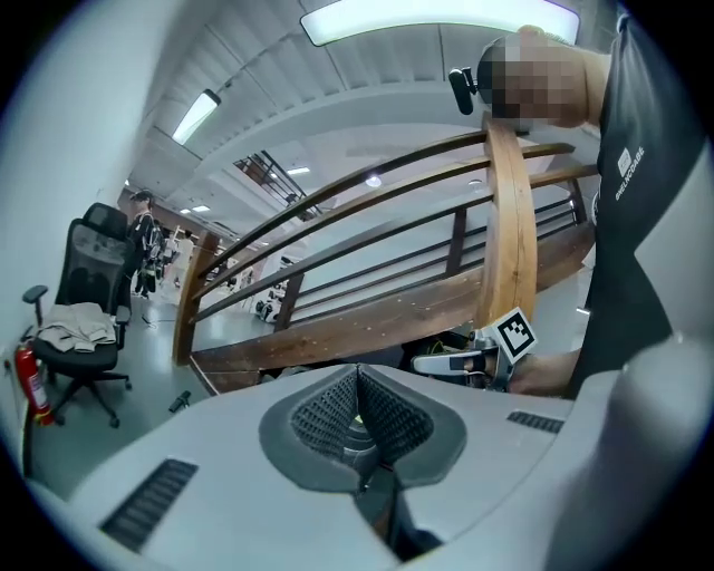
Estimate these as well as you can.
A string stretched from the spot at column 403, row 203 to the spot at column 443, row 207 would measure 217.4cm.
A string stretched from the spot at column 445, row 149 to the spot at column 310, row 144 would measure 380.8cm.
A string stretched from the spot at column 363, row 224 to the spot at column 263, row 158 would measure 368.8cm.
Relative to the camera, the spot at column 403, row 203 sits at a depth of 253.2cm.
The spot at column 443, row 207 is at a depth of 63.1cm.
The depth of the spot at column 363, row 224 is 267.1cm.
